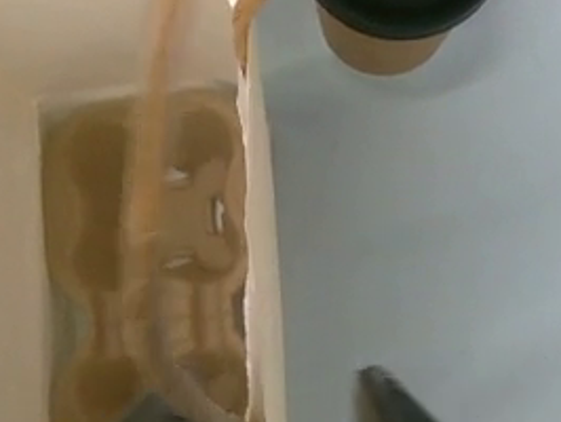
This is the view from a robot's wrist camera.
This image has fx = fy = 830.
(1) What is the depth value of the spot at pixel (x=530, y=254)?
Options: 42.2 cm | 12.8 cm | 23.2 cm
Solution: 42.2 cm
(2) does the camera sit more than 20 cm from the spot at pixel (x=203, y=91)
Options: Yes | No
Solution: Yes
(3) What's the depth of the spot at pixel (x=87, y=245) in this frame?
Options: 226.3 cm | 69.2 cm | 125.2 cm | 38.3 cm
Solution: 38.3 cm
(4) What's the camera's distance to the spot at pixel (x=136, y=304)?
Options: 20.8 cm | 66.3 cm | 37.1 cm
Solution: 37.1 cm
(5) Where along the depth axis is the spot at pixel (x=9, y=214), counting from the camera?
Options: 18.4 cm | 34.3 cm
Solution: 34.3 cm
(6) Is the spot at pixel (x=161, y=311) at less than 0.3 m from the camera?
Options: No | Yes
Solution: No
